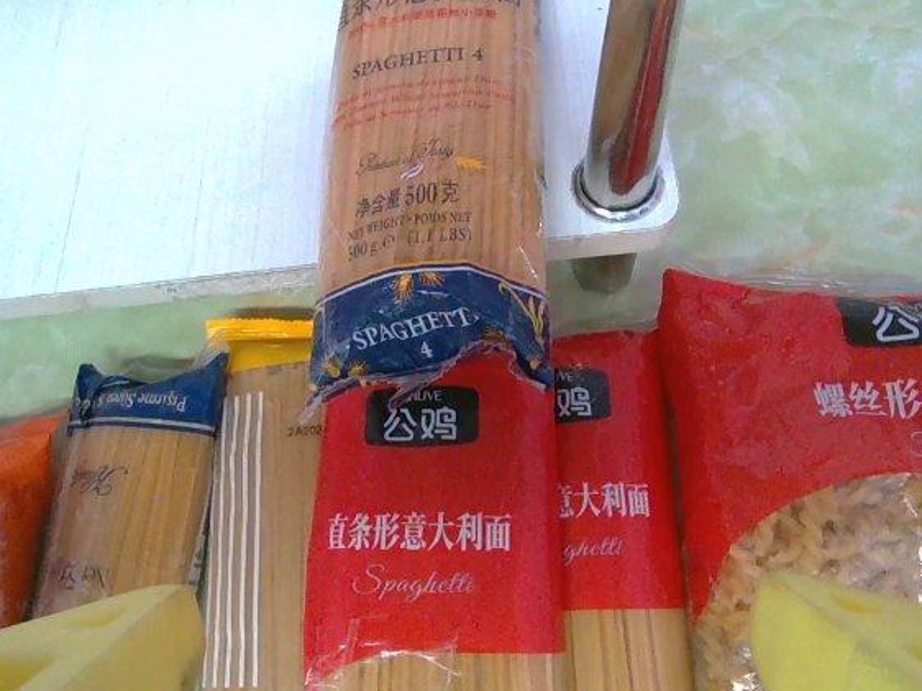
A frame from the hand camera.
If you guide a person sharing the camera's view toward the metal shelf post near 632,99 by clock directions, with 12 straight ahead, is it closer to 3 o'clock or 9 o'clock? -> 3 o'clock
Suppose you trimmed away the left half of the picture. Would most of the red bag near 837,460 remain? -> yes
